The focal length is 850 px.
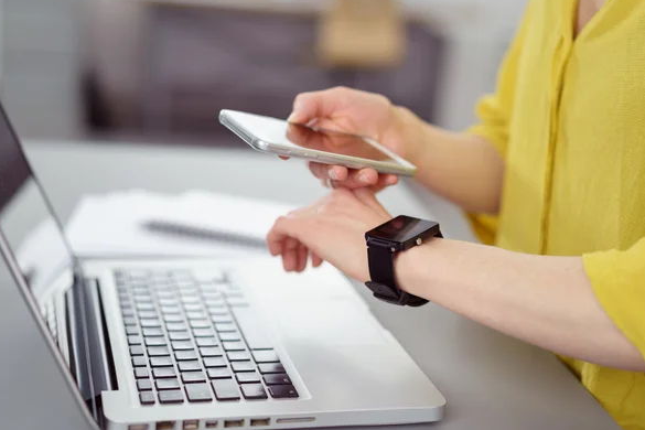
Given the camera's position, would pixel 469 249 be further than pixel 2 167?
No

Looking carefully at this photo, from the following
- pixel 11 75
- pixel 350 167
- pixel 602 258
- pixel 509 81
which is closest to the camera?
pixel 602 258

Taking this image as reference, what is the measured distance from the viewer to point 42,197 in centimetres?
84

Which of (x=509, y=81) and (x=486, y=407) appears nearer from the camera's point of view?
(x=486, y=407)

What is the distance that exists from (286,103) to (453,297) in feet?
11.5

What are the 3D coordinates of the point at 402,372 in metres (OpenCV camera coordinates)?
(0.06, 0.12, 0.64)

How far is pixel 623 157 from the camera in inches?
27.7

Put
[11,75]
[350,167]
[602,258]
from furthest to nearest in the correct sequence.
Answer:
1. [11,75]
2. [350,167]
3. [602,258]

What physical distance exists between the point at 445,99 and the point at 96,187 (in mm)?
3197

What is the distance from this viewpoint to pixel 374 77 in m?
4.09

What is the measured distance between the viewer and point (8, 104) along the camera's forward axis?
3.71m

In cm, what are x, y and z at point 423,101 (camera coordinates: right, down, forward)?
(50, -56, 416)

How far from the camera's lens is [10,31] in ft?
12.2

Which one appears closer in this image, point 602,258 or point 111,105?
point 602,258

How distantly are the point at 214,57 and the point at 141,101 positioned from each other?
15.6 inches

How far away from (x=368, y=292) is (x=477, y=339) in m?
0.14

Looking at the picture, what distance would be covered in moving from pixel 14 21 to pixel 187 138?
92cm

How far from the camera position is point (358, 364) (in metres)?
0.65

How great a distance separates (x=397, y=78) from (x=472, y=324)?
3.40m

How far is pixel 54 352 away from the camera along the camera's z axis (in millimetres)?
528

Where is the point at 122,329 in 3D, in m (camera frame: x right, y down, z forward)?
(-0.16, 0.09, 0.68)

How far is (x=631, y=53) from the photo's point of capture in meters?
0.70

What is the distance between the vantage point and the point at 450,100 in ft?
13.7
